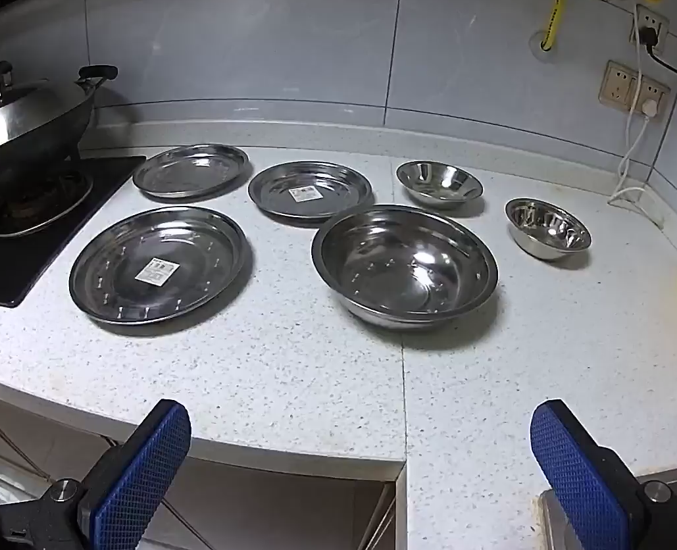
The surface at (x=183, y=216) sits 47.0 cm from the camera.
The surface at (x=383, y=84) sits 63.6 cm from the camera.
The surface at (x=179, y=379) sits 31.8 cm from the camera.
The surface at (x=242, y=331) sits 36.6 cm from the camera.
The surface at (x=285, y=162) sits 65.9 cm from the camera.
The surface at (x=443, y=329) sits 38.2 cm from the camera.
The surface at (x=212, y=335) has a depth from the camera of 35.9 cm.
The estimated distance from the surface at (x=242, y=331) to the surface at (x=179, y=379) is 7.6 cm.
